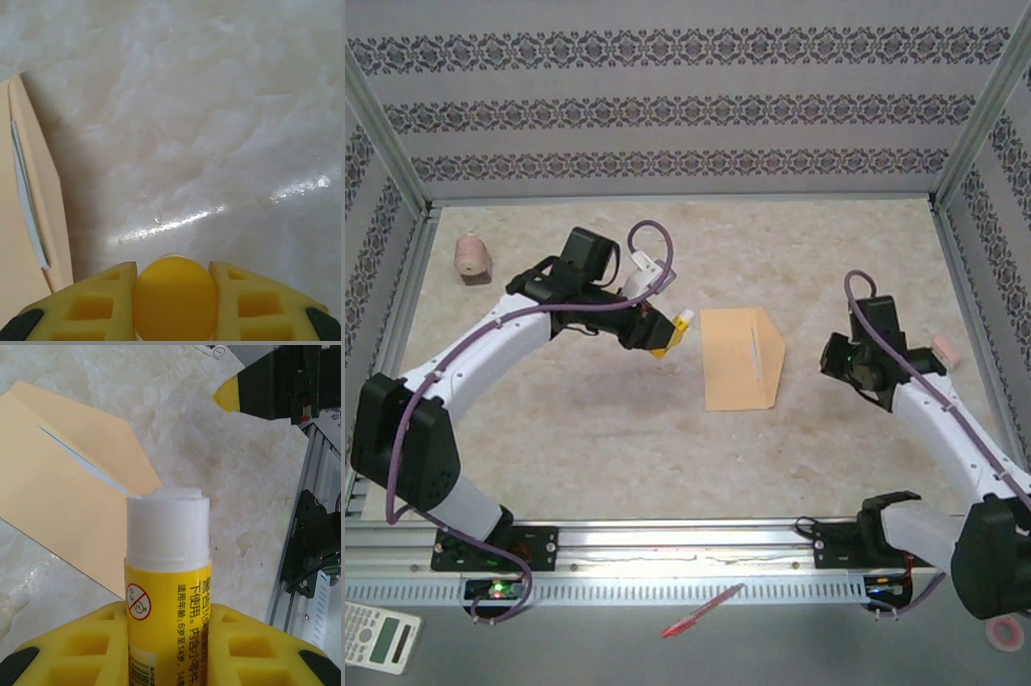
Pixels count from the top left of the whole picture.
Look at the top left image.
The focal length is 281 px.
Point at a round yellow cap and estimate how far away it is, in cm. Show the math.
Pixel: (175, 295)
Opposite edges: (133, 297), (218, 297)
Span in the image = 218 − 133 = 85 px
Physical span ≈ 2.2 cm
Distance from the camera = focal length × physical span / span in the image = 281 × 2.2 / 85 = 7.3 cm
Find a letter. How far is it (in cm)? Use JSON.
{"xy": [28, 199], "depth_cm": 22.2}
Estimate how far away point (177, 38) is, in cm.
20.4
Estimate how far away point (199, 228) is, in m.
0.189
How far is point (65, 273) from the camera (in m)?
0.210
